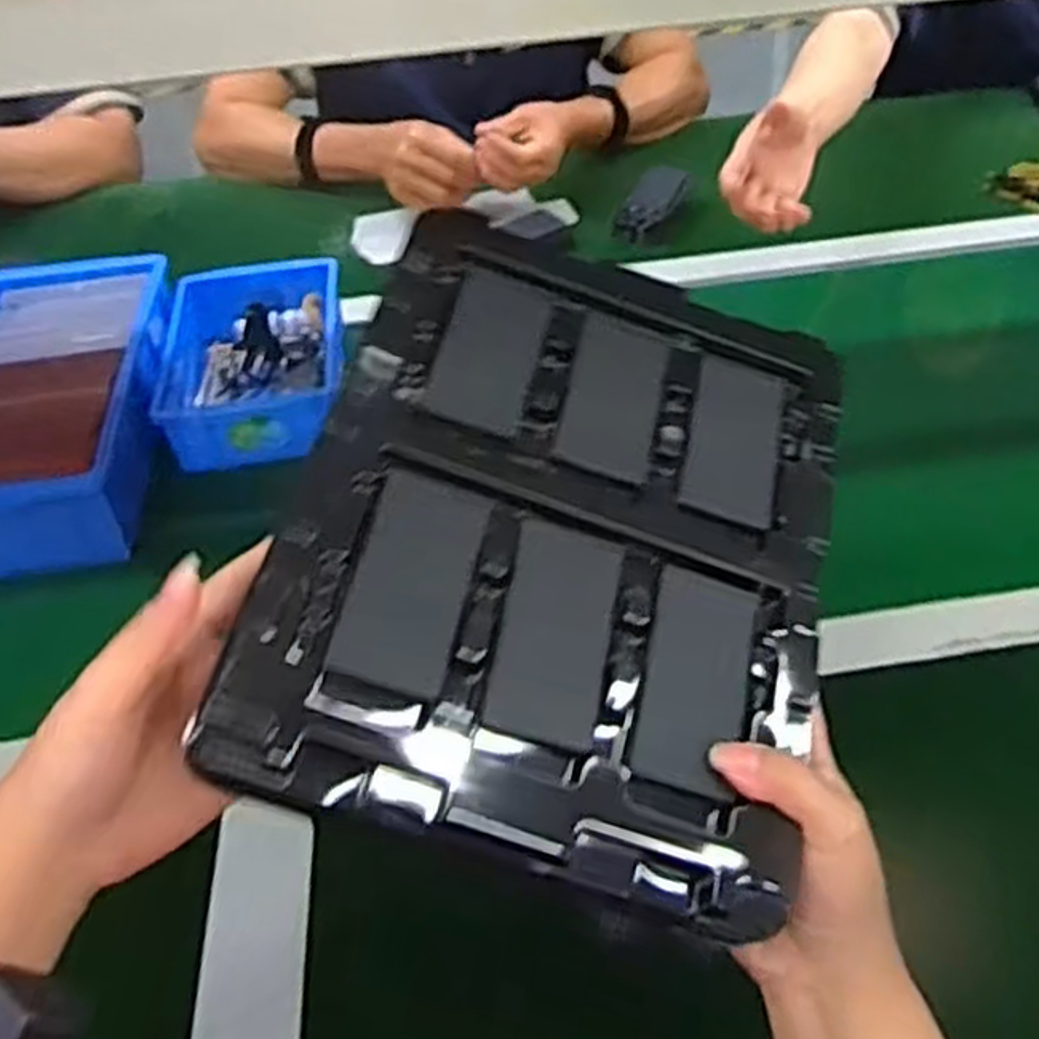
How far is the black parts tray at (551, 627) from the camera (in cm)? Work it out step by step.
Edge pixels: (203, 700), (798, 881)
True size ~ 25.8 cm
Size in pixels = sqrt((798 - 203)**2 + (881 - 700)**2) = 622 px
Focal length ~ 1080 px
Distance from the camera = focal length * true size / size in pixels = 1080 * 25.8 / 622 = 44.8 cm
